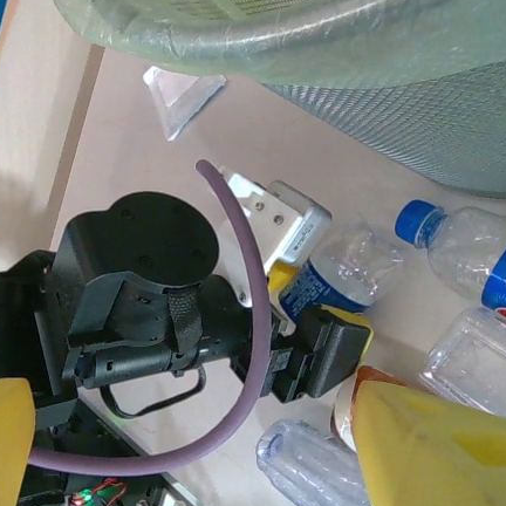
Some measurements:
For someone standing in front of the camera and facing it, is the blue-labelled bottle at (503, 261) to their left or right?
left
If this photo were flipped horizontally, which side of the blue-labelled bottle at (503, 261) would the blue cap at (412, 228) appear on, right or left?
right
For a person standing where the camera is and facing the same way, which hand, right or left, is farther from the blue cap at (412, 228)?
left
